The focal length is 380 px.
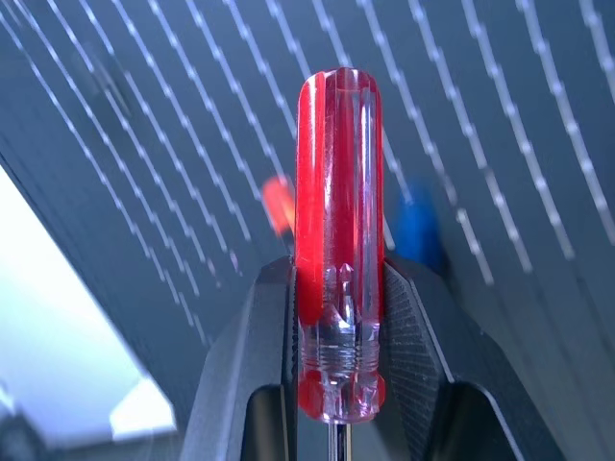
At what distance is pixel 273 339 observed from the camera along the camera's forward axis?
0.218 feet

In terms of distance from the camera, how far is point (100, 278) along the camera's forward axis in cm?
35.2

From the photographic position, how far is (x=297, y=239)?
0.099 metres

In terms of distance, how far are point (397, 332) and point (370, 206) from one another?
31 millimetres

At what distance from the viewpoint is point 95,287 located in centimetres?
36.2

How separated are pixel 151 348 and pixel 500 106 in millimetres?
351

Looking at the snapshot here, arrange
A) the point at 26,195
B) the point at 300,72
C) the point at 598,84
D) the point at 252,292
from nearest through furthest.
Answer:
the point at 252,292
the point at 598,84
the point at 300,72
the point at 26,195

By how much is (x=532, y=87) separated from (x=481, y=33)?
3.7 cm

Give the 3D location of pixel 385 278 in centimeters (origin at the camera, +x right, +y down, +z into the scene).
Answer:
(1.9, 1.1, 9.2)

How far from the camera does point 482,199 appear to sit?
0.212 m

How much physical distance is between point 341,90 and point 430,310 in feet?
0.190

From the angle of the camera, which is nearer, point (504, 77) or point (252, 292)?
point (252, 292)

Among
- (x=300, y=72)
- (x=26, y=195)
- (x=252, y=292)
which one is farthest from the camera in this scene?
(x=26, y=195)

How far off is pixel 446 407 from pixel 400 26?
0.632 feet

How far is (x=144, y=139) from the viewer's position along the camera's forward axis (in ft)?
0.872

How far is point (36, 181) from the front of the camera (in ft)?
1.071

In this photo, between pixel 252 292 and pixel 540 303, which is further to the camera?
pixel 540 303

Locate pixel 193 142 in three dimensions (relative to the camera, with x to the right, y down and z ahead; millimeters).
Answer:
(-76, -60, 253)

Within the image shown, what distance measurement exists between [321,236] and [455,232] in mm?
156

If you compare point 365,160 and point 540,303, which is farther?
point 540,303

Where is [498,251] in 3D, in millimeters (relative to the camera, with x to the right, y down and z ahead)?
(111, 11, 220)

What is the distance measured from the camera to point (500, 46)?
186mm

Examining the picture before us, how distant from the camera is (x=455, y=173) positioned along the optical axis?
212mm
